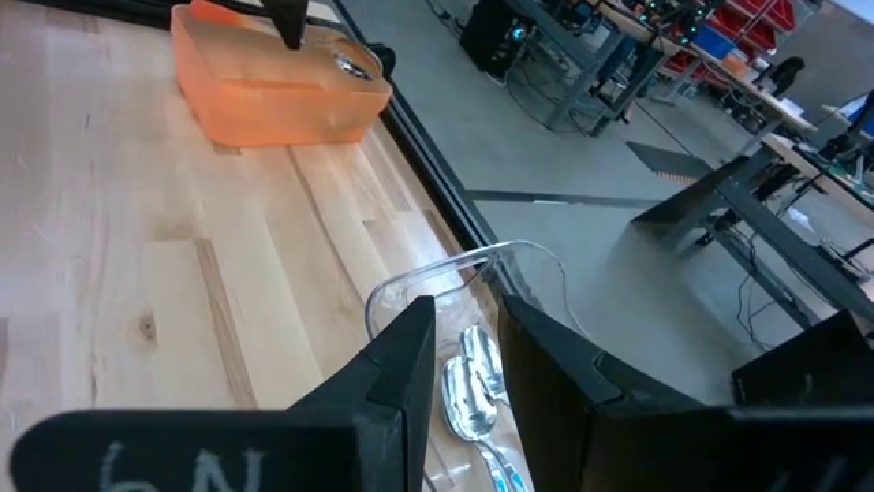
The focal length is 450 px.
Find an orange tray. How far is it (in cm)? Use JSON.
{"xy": [271, 94], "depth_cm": 37.9}
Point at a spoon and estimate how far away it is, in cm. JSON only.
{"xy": [471, 414], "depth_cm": 31.7}
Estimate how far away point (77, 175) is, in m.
0.312
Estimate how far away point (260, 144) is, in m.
0.416
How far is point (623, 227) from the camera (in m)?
2.721
